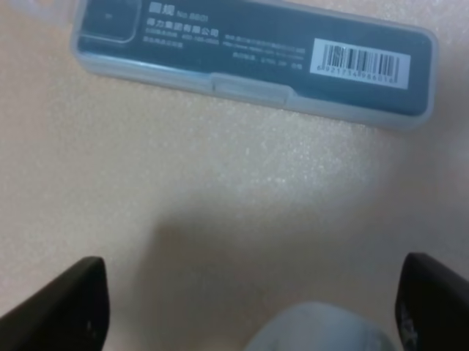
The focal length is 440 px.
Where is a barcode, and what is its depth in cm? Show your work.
Location: (339, 60)
Edges: (312, 55), (409, 72)
Size in the image = √((409 − 312)² + (72 − 55)²) = 98 px
Actual size ≈ 3.0 cm
Depth = focal length × actual size / size in the image = 440 × 3.0 / 98 = 13.5 cm
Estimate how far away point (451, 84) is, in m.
0.156
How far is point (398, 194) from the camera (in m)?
0.144
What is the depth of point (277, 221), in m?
0.140
